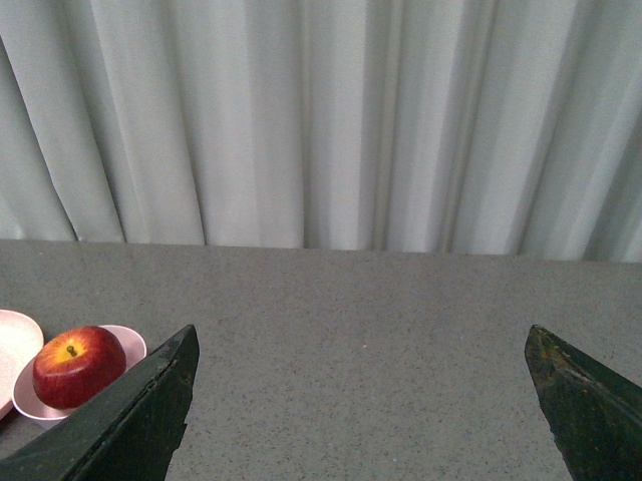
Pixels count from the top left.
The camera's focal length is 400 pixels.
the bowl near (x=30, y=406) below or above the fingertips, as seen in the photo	below
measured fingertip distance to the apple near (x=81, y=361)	0.366 m
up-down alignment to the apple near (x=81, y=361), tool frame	down 0.209 m
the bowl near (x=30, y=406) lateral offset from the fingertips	left 0.291 m
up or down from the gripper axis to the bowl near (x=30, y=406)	down
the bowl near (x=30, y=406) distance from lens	0.383 m
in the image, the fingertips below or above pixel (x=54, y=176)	below
